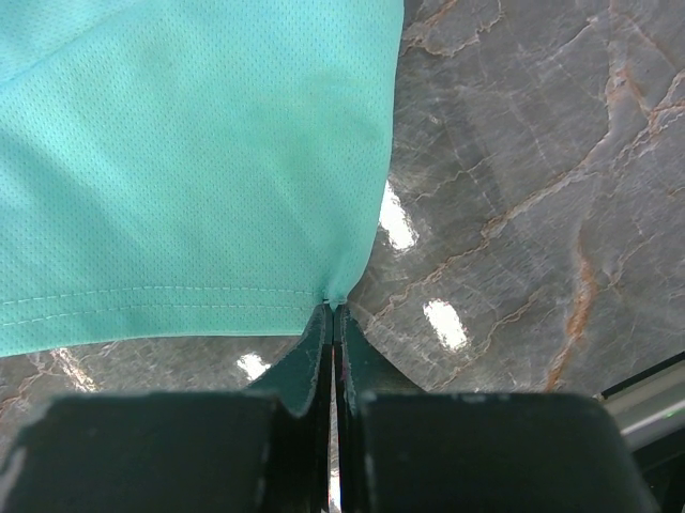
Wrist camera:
[request] How far does the camera sit from the mint t-shirt @ <194, 160>? Measure in cm. Roughly is fine. Digits only.
[reply] 14
[request] Along the viewing direction, how far away is the spot at pixel <373, 263>? Measure in cm. Roughly is fine. Digits only.
[reply] 15
[request] How far away from the viewer does the spot at pixel <460, 21> sit? Measure in cm. Roughly is fine. Digits only.
[reply] 14
[request] The spot at pixel <160, 325> is how far from the camera? Measure in cm. Roughly is fine. Digits only.
[reply] 15
